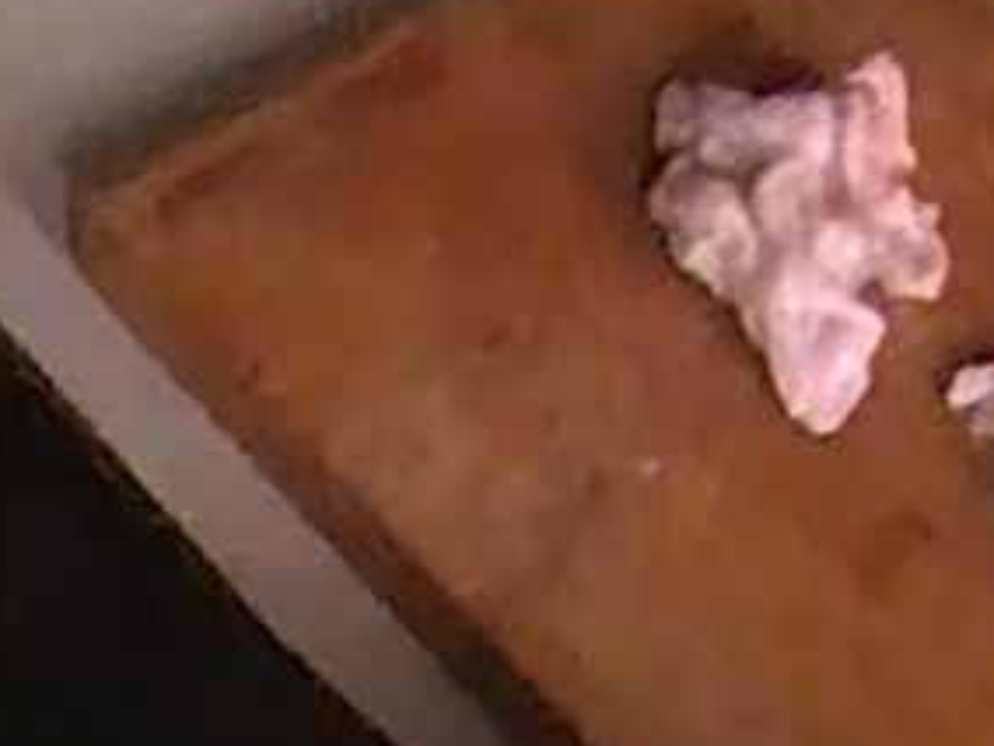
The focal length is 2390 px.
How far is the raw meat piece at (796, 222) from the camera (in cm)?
45.7
